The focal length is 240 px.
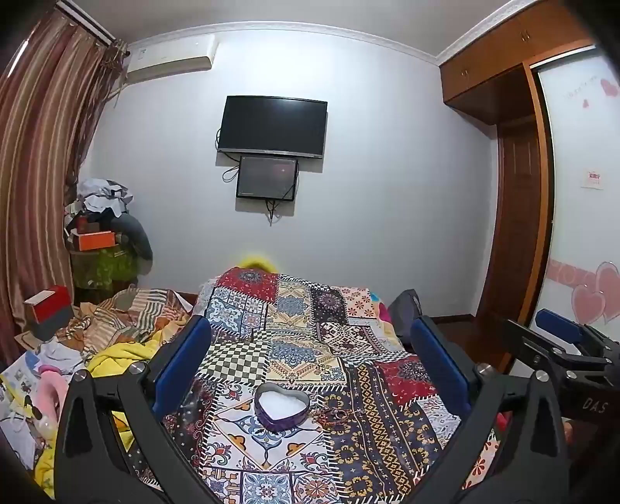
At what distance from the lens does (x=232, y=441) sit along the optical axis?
26.0 cm

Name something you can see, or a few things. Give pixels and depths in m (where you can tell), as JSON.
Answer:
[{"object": "purple heart-shaped box", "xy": [281, 405], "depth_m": 0.348}, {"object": "red box", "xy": [48, 306]}, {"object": "patterned bedspread", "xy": [305, 349], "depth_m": 0.548}, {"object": "wardrobe", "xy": [515, 216]}]

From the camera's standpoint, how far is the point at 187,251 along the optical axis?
5.176 feet

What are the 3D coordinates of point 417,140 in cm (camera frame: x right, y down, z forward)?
(84.2, -85.8, 160.4)

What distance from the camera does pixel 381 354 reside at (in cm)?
65.0

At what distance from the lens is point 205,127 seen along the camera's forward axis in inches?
56.38

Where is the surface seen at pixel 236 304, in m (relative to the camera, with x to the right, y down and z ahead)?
(-0.262, 0.192, 0.799)

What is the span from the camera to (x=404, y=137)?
1590 mm

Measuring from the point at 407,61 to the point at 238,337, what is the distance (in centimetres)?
233.5

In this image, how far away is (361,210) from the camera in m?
1.656

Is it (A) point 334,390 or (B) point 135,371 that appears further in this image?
(A) point 334,390

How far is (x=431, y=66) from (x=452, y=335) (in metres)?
2.452

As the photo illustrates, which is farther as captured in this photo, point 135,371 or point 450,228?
point 450,228

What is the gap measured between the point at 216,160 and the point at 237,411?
61.53 inches

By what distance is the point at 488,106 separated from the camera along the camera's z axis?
1.302 metres

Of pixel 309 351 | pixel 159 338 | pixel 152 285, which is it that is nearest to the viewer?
pixel 309 351

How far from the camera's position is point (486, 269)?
5.922 feet

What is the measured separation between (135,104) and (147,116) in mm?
224
